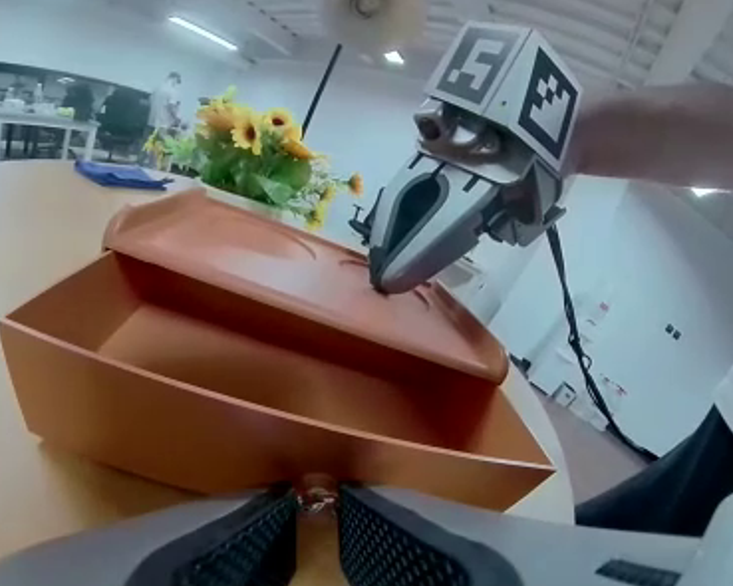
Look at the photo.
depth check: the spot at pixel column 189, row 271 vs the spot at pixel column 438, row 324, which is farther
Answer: The spot at pixel column 438, row 324 is deeper.
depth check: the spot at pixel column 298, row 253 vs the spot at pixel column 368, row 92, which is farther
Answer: The spot at pixel column 368, row 92 is deeper.
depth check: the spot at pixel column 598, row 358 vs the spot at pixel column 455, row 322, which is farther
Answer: The spot at pixel column 598, row 358 is deeper.
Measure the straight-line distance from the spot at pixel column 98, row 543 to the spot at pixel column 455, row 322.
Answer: 8.9 inches or so.
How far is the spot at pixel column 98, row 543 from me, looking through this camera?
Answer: I'd say 1.6 inches.
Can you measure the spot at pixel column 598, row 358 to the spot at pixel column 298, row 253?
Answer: Roughly 146.8 inches in a straight line.
